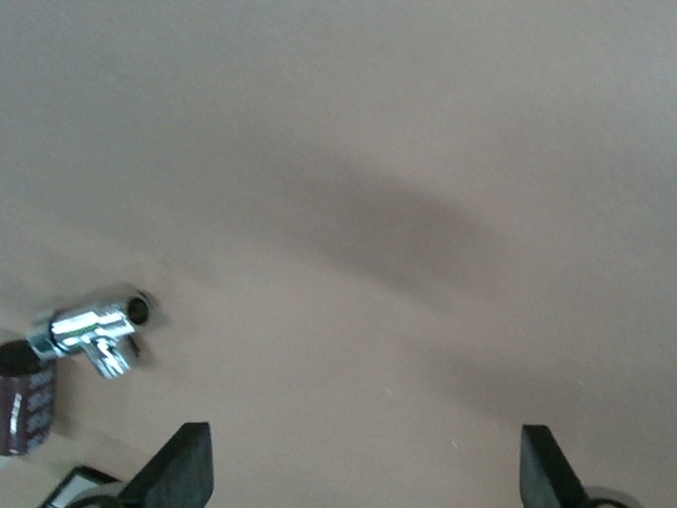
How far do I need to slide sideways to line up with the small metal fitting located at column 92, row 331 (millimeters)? 138 millimeters left
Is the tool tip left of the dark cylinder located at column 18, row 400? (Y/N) N
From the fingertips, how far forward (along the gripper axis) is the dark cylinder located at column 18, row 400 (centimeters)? 10.4 centimeters
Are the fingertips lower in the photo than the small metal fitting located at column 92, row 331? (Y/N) Y
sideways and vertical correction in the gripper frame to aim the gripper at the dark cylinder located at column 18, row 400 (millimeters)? 188 millimeters left / 23 millimeters down
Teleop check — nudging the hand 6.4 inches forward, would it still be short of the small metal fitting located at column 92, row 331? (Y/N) N
